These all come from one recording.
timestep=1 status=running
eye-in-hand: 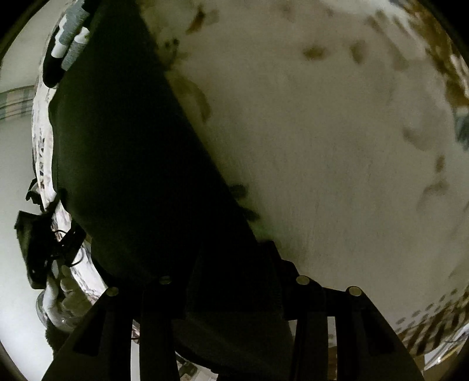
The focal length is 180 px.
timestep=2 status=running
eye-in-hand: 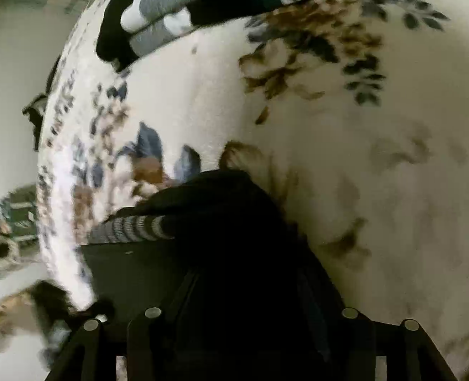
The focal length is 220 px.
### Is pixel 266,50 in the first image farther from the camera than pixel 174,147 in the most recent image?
no

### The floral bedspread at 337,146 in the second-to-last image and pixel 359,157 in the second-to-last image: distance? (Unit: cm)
1.7

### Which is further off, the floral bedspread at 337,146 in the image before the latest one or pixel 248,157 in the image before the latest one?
pixel 248,157 in the image before the latest one

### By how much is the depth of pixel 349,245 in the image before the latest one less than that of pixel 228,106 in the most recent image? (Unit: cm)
3.2

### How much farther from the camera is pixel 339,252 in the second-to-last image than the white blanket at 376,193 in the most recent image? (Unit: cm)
2.1

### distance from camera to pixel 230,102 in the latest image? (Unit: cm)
14.4

